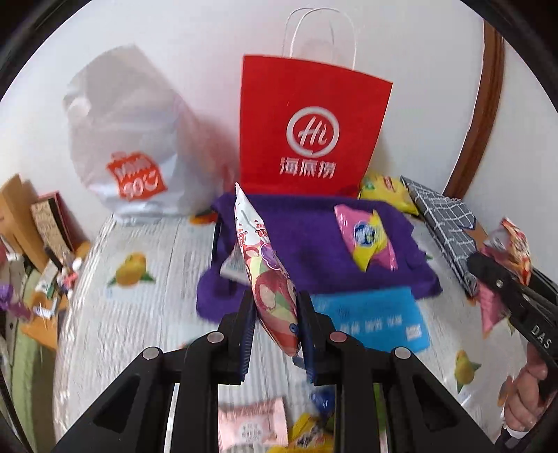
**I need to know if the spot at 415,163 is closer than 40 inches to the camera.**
Yes.

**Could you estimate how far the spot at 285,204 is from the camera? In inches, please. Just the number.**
14.7

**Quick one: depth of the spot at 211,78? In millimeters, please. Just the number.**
301

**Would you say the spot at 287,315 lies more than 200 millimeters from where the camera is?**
No.

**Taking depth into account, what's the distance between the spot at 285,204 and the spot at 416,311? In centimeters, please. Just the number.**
27.1

